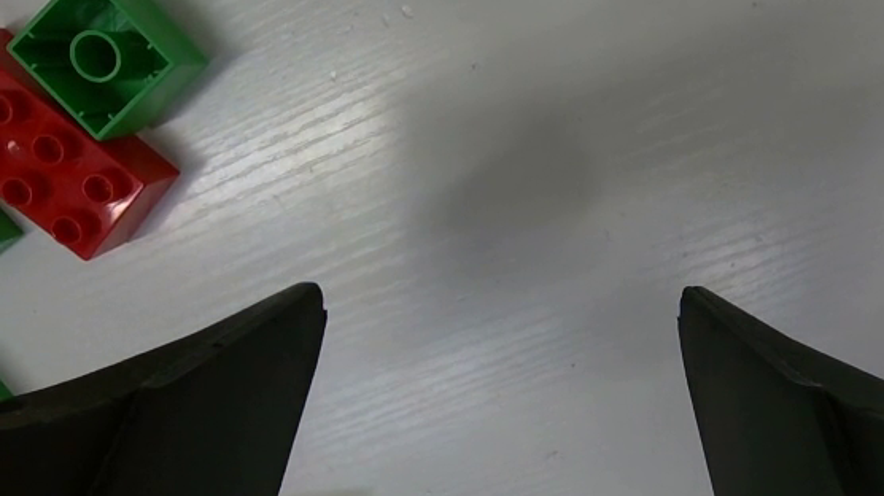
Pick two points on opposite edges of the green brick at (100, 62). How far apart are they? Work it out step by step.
True size ≈ 3.6 cm
Edge pixels: (61, 102), (157, 6)
Size in pixels = √((157 − 61)² + (102 − 6)²) = 136 px
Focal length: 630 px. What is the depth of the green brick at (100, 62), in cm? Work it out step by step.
Depth = focal length × true size / size in pixels = 630 × 3.6 / 136 = 16.7 cm
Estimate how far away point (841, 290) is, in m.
0.201
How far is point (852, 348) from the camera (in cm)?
20.7
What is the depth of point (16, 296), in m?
0.201
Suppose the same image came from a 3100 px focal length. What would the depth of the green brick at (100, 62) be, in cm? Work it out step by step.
Depth = focal length × true size / size in pixels = 3100 × 3.6 / 136 = 82.1 cm
